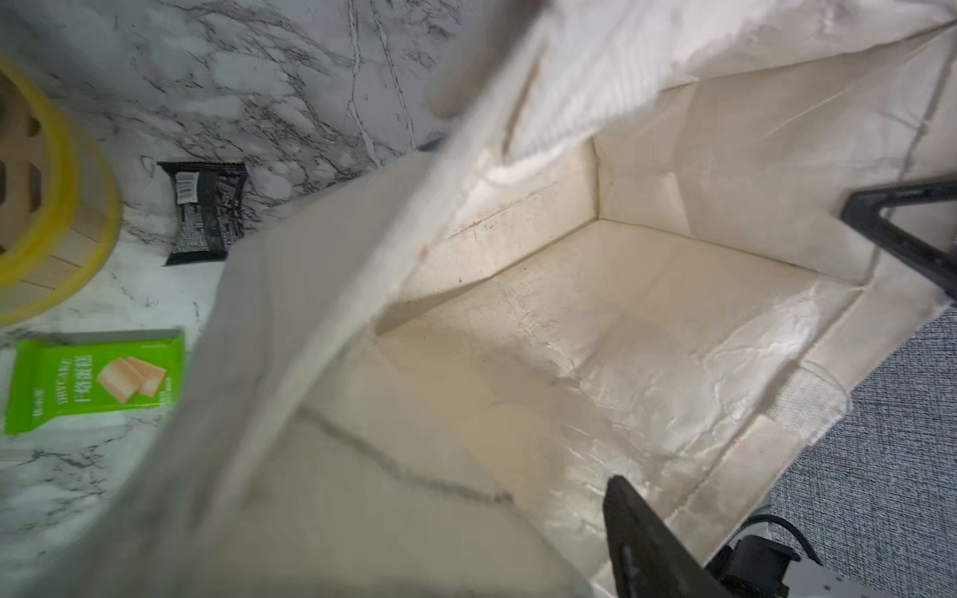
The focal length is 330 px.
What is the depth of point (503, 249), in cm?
36.7
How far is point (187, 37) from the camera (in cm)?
27.2
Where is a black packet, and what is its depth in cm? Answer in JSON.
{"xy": [204, 213], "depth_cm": 25.0}
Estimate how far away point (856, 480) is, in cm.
54.3
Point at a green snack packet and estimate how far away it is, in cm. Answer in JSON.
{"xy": [96, 379], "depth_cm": 22.0}
